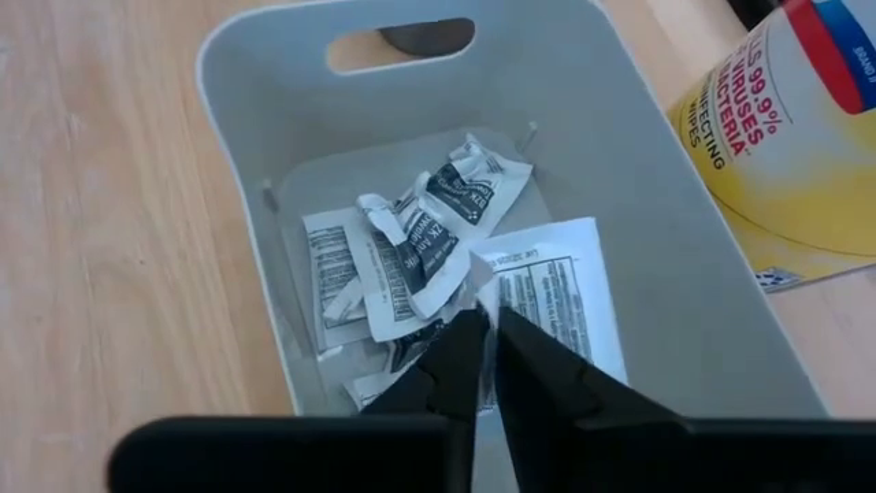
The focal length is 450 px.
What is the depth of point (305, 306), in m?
0.182
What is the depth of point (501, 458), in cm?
17.3
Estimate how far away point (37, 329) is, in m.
0.164
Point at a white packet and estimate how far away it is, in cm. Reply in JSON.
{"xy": [342, 327], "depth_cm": 17.9}
